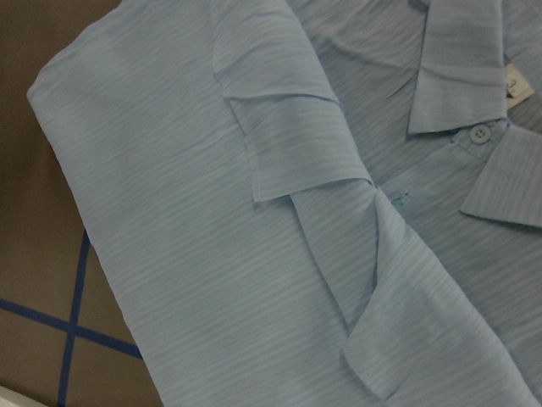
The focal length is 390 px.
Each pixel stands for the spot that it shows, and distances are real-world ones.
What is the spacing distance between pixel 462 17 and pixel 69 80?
1.131 ft

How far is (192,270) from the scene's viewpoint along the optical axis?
12.64 inches

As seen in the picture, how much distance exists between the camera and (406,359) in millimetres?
250

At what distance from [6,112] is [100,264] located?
0.657 feet

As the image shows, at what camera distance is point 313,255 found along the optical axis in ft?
0.943

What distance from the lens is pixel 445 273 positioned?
25.0cm

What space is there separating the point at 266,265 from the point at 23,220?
261 millimetres

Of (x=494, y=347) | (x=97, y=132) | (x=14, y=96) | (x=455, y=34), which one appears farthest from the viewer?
(x=14, y=96)

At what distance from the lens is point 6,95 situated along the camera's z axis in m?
0.409

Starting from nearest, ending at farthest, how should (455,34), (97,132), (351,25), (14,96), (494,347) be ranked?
(494,347) < (455,34) < (351,25) < (97,132) < (14,96)

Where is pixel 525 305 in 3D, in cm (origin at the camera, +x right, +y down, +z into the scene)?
(16.2, 6.6, 24.9)

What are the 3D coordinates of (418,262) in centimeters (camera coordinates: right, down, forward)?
(9.4, 3.8, 25.0)

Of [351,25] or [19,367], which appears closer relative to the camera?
[351,25]

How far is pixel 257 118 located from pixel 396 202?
0.414 ft

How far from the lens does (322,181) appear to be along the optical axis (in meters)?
0.282

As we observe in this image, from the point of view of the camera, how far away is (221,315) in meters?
0.309

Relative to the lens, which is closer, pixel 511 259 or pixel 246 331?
pixel 511 259

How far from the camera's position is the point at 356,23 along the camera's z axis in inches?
11.57

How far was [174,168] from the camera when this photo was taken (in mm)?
334

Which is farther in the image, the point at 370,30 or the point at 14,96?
the point at 14,96

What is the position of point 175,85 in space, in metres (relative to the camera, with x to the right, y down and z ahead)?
(-0.083, -0.101, 0.340)

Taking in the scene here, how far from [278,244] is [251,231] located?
24 millimetres

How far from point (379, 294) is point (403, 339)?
0.031 metres
